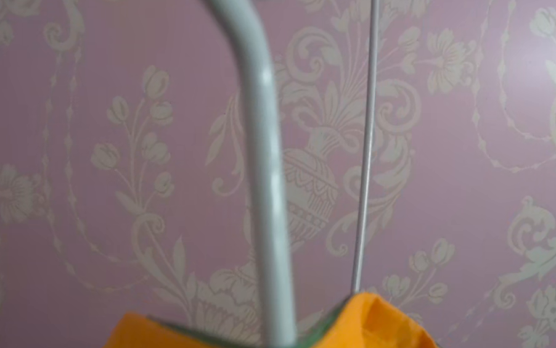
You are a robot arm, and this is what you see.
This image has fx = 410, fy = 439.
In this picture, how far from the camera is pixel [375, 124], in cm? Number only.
36.3

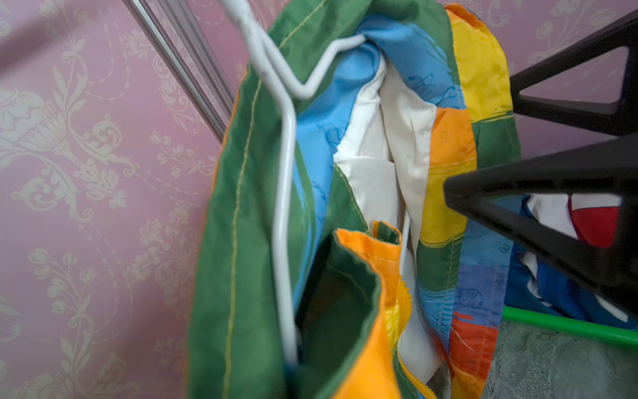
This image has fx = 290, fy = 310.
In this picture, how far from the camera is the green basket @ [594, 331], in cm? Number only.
39.6

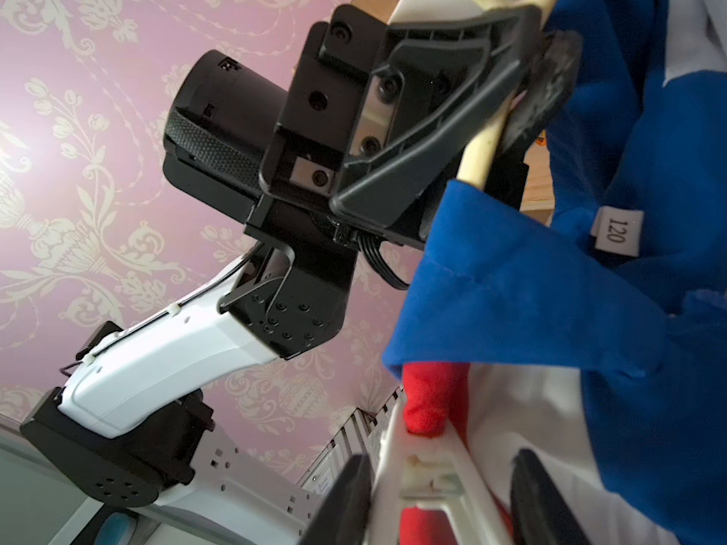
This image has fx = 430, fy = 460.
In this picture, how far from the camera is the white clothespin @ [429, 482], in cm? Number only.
9.4

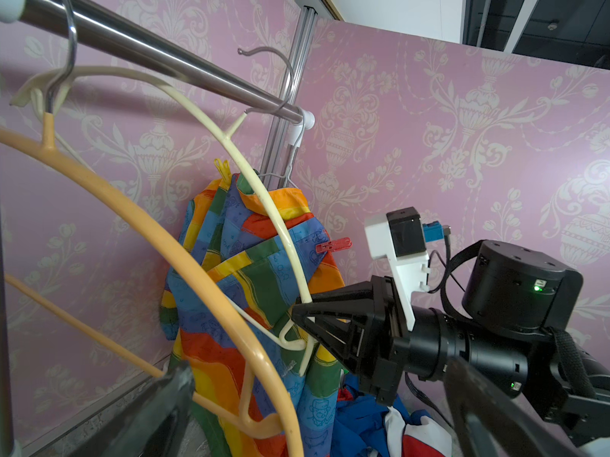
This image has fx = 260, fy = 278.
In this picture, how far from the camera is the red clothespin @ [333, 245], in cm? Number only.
38.9

